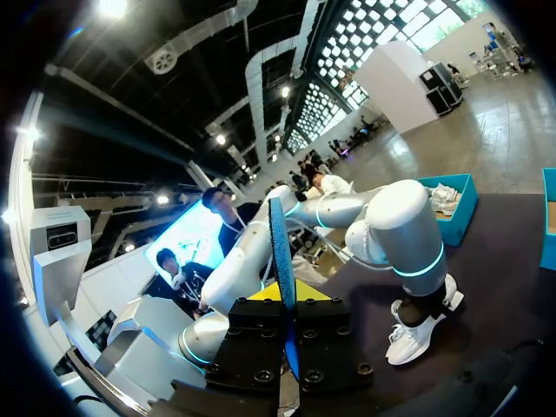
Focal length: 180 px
1. The spot at (156, 89) from the spot at (243, 68), distance? In feet, please.
8.6 ft.
2. What depth would a depth sensor at the camera report for the spot at (314, 249)? In feet, please.
10.7 ft.
3. The spot at (321, 88) to the spot at (424, 105), how far? In feet, please.
14.3 ft.
4. The spot at (243, 68) further away than the spot at (424, 105)?
Yep.
